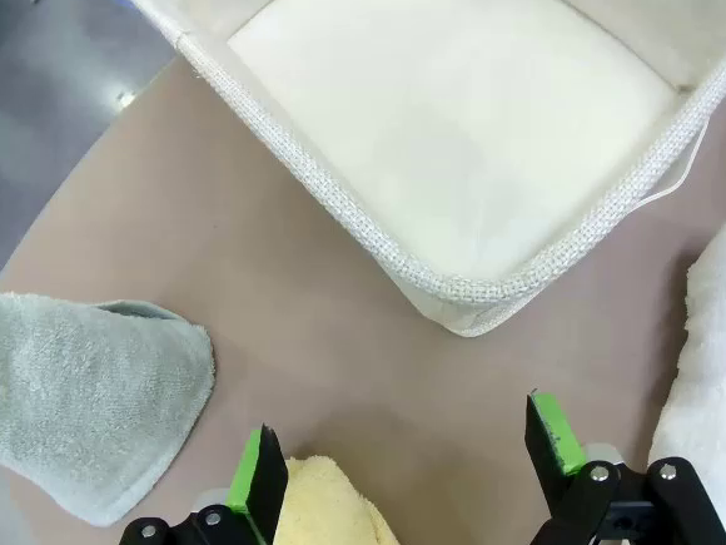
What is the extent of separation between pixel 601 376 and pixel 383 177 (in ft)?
0.550

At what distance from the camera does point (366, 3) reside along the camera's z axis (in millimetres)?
276

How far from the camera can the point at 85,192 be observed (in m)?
0.312

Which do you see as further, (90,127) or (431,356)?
(90,127)

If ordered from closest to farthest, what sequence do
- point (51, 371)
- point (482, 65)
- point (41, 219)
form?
point (51, 371)
point (482, 65)
point (41, 219)

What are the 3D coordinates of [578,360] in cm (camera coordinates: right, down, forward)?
(11.8, 4.7, 22.6)

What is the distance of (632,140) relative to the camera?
0.230 metres

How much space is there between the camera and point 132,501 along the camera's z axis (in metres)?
0.257

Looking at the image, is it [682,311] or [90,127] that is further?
[90,127]

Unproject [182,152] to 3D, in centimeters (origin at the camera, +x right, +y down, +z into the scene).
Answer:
(-12.7, -8.5, 29.5)

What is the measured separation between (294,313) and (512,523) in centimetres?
17.6

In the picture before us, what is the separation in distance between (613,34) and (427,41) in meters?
0.125

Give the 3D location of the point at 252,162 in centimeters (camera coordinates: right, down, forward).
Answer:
(-7.1, -7.1, 28.2)

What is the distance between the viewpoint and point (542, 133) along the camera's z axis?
0.242 metres

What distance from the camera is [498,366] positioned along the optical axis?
0.234 meters

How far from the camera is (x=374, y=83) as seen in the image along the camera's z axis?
0.877 feet

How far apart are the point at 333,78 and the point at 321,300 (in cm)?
14.2

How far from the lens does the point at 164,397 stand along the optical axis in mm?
227

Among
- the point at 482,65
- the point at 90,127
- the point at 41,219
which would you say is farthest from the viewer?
the point at 90,127

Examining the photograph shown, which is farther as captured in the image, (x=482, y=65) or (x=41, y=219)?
(x=41, y=219)

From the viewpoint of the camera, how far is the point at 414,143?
0.847 ft

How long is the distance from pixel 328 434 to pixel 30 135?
2138 mm

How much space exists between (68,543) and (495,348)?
37.4 cm
